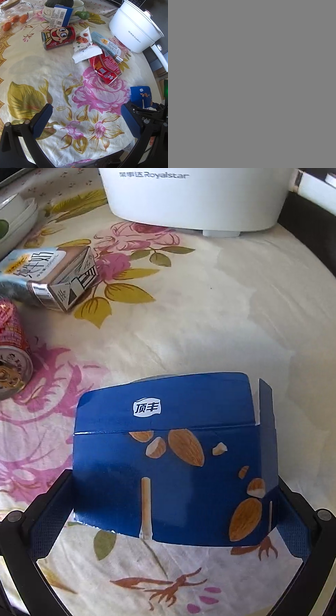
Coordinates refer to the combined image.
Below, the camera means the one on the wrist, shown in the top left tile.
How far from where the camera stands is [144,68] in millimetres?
299

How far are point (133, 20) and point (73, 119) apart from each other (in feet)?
1.141

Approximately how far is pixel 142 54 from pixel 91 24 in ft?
1.008

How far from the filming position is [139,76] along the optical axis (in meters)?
0.266

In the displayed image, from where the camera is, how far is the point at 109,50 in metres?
0.201

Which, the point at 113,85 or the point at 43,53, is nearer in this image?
the point at 43,53

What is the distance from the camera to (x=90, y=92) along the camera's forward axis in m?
0.189

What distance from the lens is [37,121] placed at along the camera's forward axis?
0.070 m

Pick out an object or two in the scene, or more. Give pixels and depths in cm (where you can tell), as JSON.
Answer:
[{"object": "red cartoon-face can", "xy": [58, 37], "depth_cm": 16.4}, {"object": "glass jar", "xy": [17, 11]}, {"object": "upright blue-and-white box", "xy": [60, 15], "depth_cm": 16.2}, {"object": "white snack wrapper", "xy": [86, 47], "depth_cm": 18.8}, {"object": "dented red can", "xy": [106, 68], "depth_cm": 18.6}, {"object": "white electric pot", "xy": [135, 31], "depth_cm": 20.1}]

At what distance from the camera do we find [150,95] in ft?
0.645

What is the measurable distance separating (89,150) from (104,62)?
0.718 feet

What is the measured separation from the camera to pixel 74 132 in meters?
0.153

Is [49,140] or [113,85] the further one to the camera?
[113,85]

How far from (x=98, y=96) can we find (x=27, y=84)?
0.549 feet

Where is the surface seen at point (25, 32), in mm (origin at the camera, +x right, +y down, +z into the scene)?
(-201, -173, 181)

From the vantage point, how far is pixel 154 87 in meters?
0.290

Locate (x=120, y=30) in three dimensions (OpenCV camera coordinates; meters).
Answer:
(0.140, -0.205, 0.240)

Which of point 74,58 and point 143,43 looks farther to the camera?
point 143,43
